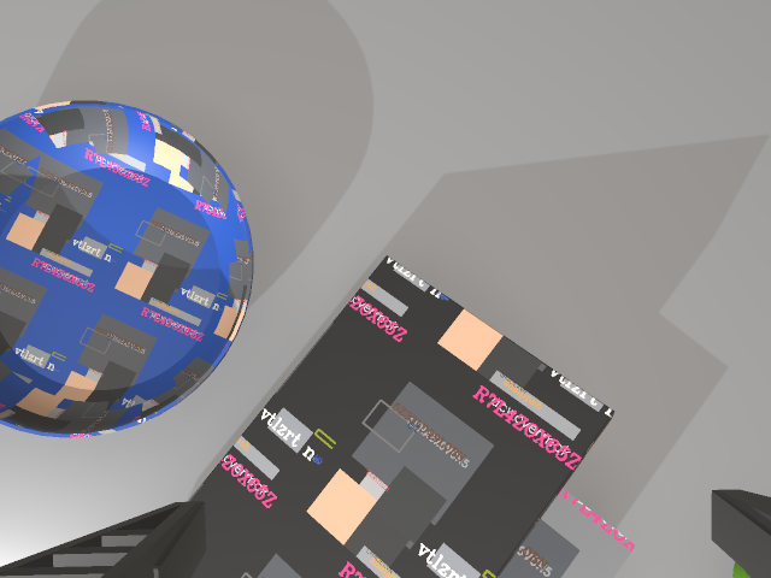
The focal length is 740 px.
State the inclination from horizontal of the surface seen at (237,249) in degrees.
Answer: 56
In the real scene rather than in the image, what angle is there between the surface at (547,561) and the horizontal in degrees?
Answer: 0
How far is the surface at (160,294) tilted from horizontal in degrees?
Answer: 0
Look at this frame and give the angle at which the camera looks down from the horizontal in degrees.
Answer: 81
